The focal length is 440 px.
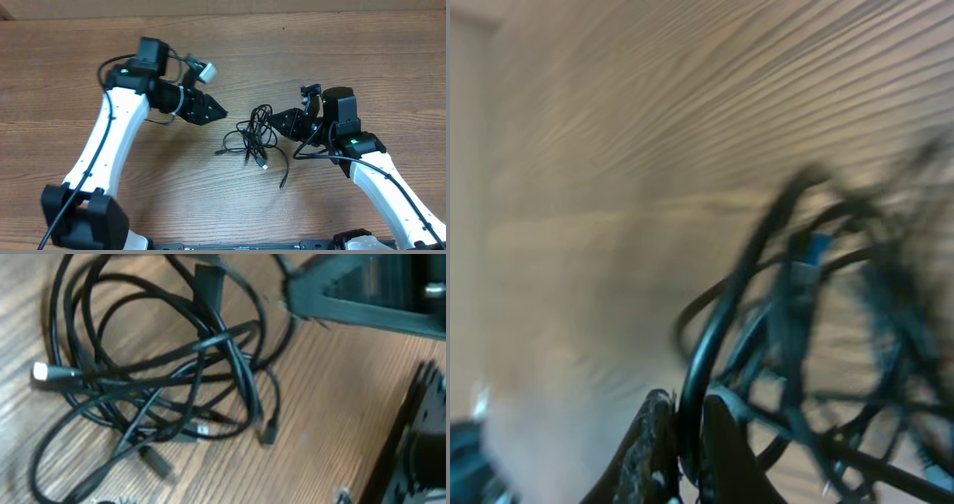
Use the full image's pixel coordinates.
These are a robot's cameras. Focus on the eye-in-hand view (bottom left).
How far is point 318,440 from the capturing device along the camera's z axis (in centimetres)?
44.0

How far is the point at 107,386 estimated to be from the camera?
29.3cm

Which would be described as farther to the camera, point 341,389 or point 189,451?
point 341,389

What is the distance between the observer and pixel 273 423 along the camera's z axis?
40.3cm

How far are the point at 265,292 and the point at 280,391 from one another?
0.095 metres

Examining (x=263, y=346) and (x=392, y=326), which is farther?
(x=263, y=346)

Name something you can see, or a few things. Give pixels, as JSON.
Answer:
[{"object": "cables", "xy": [162, 330]}]

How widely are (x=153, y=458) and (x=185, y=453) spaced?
29 mm

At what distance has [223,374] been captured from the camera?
14.38 inches

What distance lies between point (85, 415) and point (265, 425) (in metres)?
0.167

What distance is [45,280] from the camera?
0.947ft

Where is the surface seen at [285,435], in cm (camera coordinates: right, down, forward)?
(5.9, 5.3, 41.1)

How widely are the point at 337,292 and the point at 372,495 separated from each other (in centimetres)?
33.9

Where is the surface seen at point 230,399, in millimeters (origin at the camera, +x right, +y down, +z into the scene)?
(7, 17, 373)

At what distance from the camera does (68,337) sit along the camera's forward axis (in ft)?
0.961

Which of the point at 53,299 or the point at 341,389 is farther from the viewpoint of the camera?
the point at 341,389

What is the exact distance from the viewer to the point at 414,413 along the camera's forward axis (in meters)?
0.520

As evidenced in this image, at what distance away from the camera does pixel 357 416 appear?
0.485 meters
